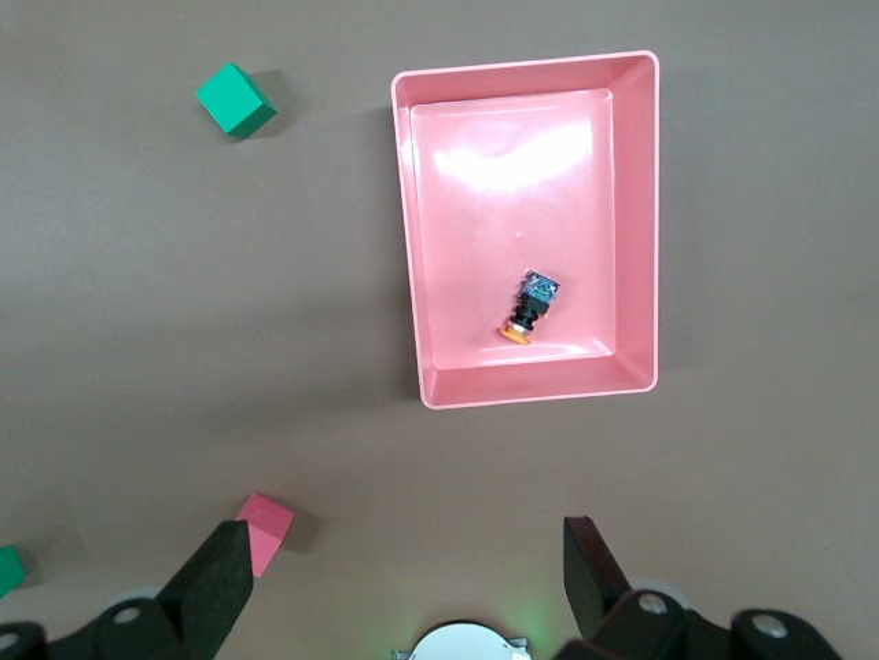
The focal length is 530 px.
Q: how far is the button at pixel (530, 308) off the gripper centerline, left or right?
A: Right 4.4 inches.
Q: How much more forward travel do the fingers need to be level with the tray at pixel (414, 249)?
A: Approximately 15.2 inches.
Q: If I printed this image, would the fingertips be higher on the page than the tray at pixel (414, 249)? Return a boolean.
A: False.
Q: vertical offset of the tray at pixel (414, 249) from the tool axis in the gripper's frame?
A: Up 3.9 inches.
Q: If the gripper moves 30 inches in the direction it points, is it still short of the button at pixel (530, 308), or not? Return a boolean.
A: False
